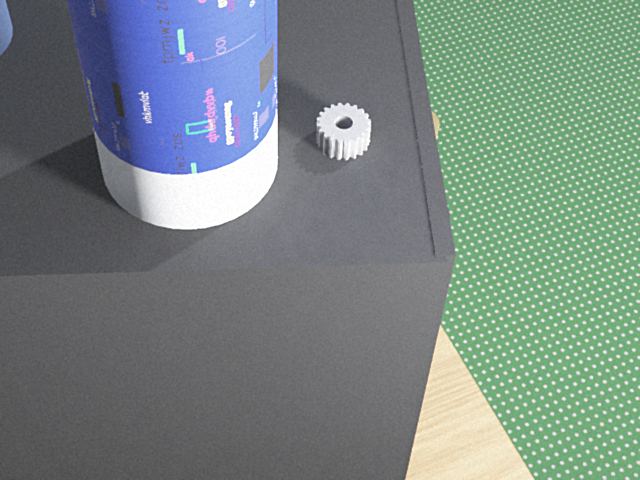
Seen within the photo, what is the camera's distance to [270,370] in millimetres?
575

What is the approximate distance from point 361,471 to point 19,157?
302 mm

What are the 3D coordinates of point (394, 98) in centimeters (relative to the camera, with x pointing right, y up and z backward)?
(4.0, 7.6, -56.7)

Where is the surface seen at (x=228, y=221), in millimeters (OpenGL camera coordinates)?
(-44, 9, -514)

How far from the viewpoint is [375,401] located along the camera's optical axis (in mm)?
611

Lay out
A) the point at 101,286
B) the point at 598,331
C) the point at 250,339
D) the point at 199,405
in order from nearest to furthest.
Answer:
1. the point at 101,286
2. the point at 250,339
3. the point at 199,405
4. the point at 598,331

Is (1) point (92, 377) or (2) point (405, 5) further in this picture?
(2) point (405, 5)

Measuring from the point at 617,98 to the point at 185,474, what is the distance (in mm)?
2105

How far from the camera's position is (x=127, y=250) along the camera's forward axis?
1.647 ft

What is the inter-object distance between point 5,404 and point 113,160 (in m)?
0.179

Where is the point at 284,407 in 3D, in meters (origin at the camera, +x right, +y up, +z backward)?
(-0.020, -0.096, -0.610)

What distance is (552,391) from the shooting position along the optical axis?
2.071 meters

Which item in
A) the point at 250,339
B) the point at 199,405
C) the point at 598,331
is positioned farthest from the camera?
the point at 598,331

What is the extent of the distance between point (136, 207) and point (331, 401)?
0.175 meters

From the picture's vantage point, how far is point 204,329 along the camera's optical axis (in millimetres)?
538

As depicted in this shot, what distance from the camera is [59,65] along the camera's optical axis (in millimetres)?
575

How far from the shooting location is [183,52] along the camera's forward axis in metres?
0.420

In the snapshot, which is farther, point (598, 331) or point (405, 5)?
point (598, 331)

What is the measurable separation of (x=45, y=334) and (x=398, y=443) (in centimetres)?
23.7

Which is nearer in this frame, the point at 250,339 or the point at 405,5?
the point at 250,339

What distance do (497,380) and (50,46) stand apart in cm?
162.5

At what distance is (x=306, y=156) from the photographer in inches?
21.29

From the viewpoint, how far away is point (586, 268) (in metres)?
2.252
